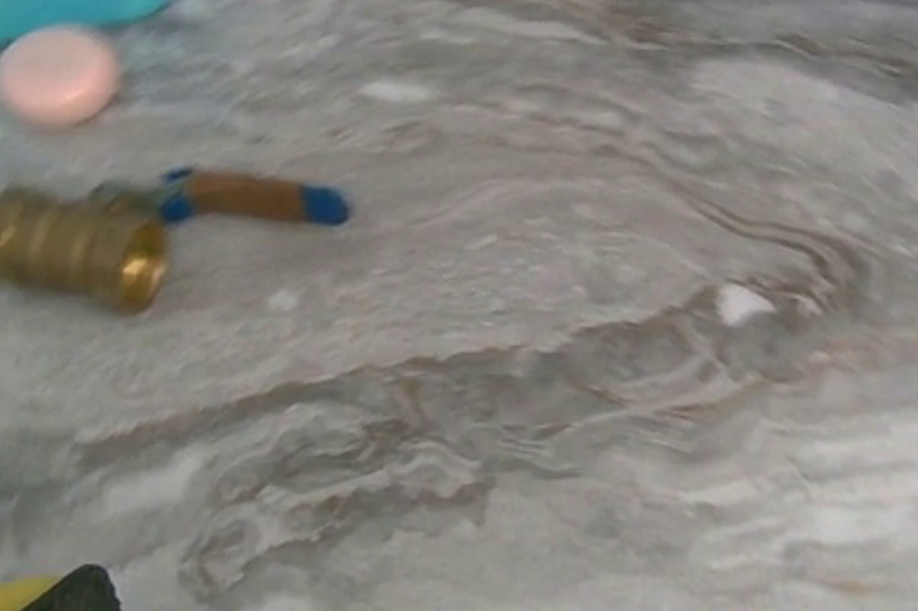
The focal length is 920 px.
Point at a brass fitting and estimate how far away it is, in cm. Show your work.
Position in the image: (38, 240)
Edges: (61, 291), (83, 204)
Size in the image = sqrt((83 - 61)^2 + (291 - 204)^2) = 90 px
Actual size ≈ 3.2 cm
Depth = focal length * actual size / size in the image = 920 * 3.2 / 90 = 32.7 cm
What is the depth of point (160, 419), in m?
0.329
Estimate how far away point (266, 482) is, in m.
0.320
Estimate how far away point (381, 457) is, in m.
0.327
